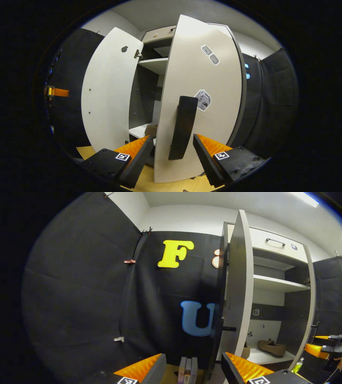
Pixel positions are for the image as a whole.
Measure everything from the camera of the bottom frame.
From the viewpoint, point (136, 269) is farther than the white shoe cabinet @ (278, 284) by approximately 60.7 cm.
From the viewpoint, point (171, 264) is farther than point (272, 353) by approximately 72.0 cm.
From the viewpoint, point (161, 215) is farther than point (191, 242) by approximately 17.1 cm.
